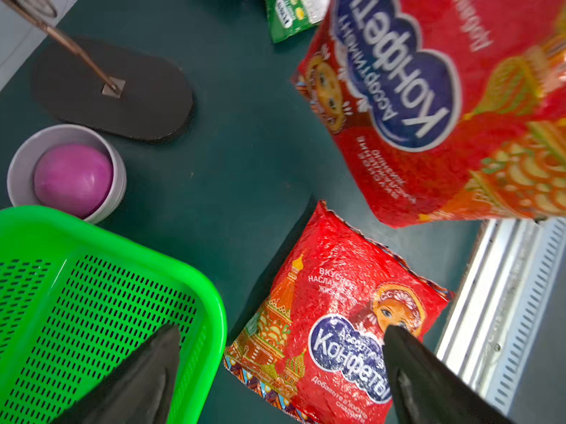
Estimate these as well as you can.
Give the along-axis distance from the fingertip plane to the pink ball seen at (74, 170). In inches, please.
7.4 inches.
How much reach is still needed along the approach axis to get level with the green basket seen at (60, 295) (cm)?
15.9 centimetres.
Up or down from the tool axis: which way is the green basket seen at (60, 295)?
Down.
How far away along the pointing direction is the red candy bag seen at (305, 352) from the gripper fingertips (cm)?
11.8 centimetres.
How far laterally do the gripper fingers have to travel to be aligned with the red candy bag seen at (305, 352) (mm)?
28 millimetres right.
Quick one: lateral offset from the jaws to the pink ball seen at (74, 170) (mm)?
227 millimetres left.
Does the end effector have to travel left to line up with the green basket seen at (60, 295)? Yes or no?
Yes.
